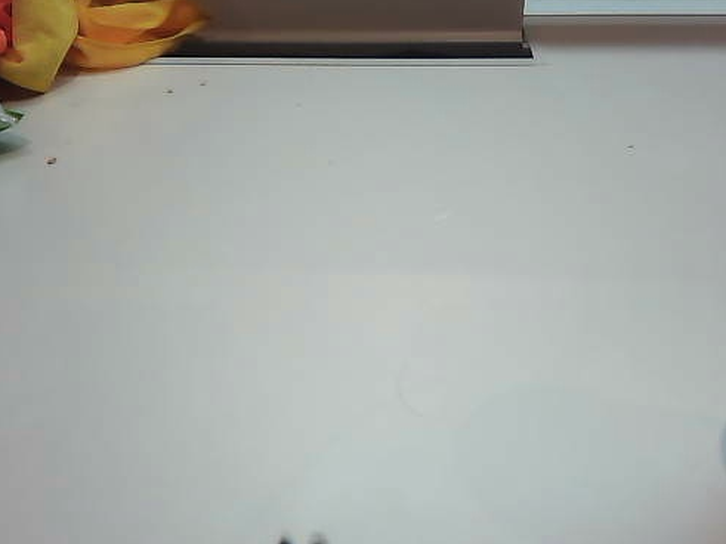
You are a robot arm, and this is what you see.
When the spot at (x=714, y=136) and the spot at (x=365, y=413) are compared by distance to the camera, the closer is the spot at (x=365, y=413).
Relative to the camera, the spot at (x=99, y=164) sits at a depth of 46.7 cm.
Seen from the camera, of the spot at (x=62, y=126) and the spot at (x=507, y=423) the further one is the spot at (x=62, y=126).
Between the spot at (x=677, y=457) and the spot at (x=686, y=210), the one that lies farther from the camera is the spot at (x=686, y=210).
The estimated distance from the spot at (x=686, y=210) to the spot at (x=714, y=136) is 11.4 cm.
